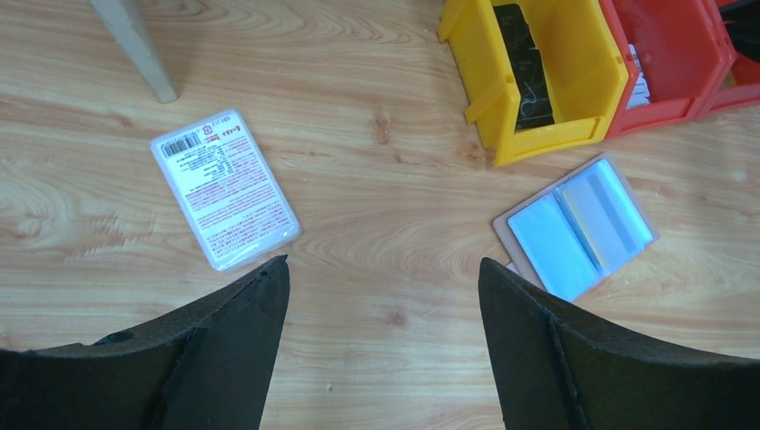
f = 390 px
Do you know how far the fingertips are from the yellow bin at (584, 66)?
12.6 in.
